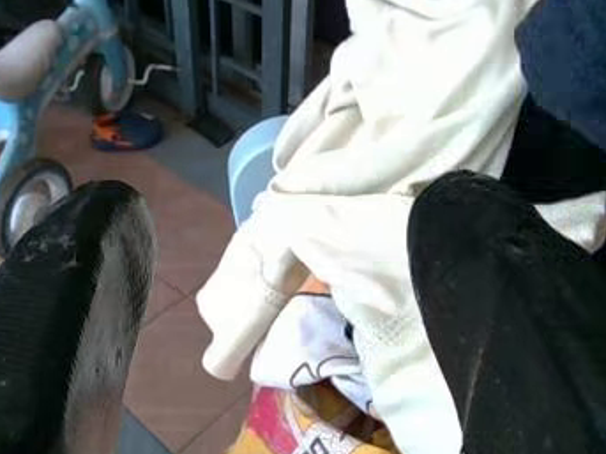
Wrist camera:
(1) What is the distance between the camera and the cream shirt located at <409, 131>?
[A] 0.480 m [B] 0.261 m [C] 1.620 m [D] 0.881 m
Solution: B
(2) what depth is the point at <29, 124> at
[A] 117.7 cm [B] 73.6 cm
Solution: A
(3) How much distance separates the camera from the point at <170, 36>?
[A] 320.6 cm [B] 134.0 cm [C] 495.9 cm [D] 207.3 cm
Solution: B
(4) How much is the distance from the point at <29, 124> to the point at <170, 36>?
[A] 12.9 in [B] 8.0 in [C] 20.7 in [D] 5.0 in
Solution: A
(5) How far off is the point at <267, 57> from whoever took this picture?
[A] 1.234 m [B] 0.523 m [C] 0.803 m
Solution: A
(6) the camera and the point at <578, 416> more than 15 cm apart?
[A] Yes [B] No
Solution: B
